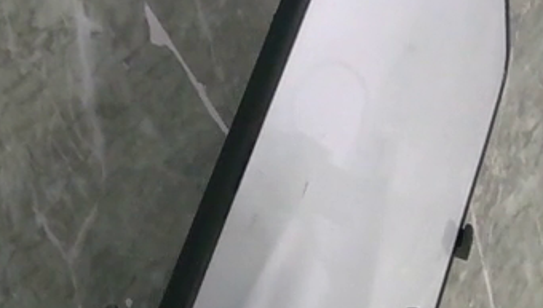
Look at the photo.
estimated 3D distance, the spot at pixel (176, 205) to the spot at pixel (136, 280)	4.4 cm
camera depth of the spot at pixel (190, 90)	36.9 cm
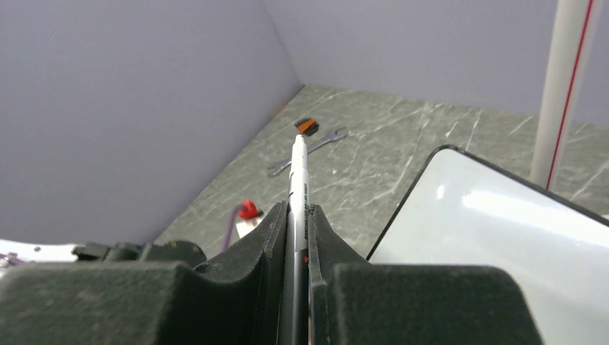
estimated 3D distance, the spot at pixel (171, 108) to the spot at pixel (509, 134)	75.1 cm
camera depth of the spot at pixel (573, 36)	23.4 cm
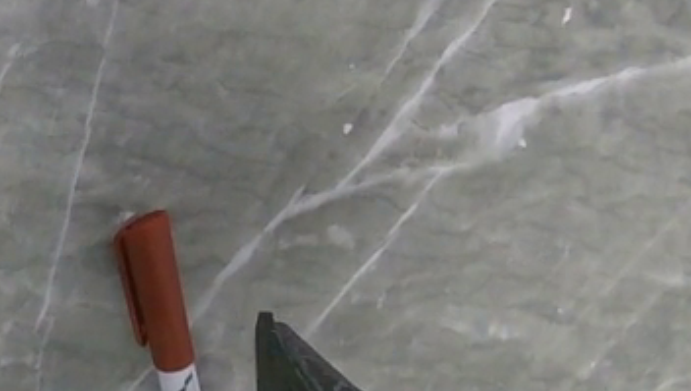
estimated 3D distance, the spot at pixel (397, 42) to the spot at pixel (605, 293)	10.4 cm
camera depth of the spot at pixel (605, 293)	27.4 cm
